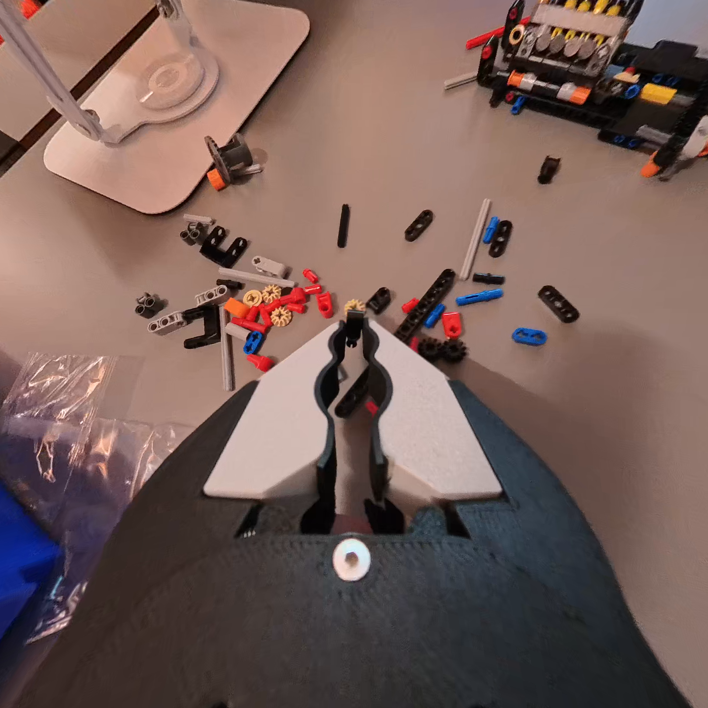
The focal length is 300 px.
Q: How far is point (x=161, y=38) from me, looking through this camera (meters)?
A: 0.278 m
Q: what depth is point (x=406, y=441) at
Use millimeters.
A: 75 mm
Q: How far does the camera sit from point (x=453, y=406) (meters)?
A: 0.085 m
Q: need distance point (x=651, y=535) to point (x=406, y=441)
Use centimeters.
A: 13.8 cm
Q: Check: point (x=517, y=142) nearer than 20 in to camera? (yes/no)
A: yes
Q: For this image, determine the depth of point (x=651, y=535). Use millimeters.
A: 128 mm
